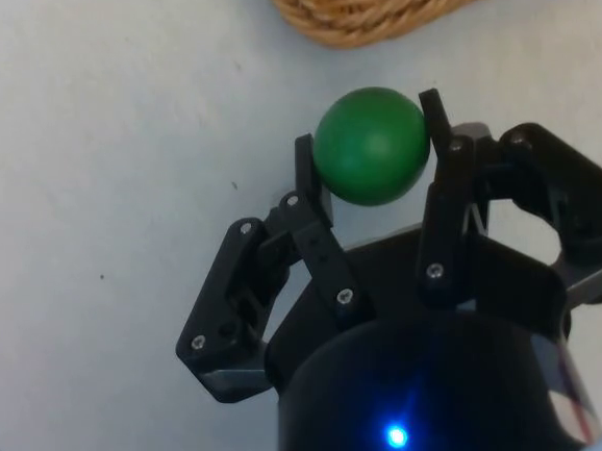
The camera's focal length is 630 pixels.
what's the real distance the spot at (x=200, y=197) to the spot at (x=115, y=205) 5.3cm.
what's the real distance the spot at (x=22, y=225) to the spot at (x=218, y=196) 12.5cm.
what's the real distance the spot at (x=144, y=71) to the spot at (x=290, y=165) 9.3cm.
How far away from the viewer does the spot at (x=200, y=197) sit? 37.4cm.
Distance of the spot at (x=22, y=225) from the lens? 39.2cm.
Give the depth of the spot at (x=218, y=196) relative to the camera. 37.3cm.
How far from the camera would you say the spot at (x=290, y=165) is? 35.9cm.
